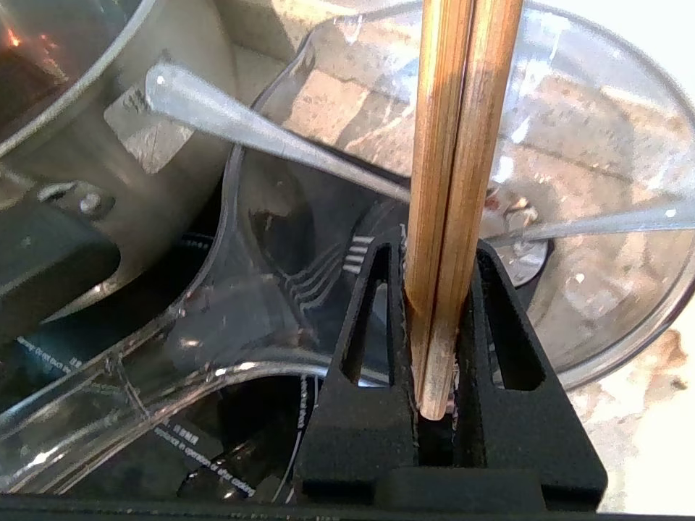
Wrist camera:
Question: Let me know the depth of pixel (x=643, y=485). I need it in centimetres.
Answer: 18.3 cm

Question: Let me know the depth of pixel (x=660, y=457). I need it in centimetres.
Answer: 18.7 cm

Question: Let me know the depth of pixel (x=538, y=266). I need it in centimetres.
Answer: 22.5 cm

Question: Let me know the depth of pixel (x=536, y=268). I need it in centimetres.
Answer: 22.5 cm

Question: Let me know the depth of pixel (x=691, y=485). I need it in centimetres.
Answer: 18.1 cm

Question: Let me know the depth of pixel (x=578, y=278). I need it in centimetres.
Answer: 22.3 cm

